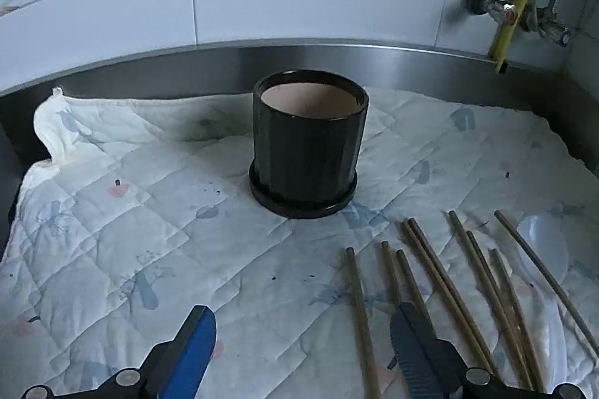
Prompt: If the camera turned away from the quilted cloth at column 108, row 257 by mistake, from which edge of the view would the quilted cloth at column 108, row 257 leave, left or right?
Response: Left.

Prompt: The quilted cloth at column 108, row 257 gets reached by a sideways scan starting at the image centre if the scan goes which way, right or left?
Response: Left.

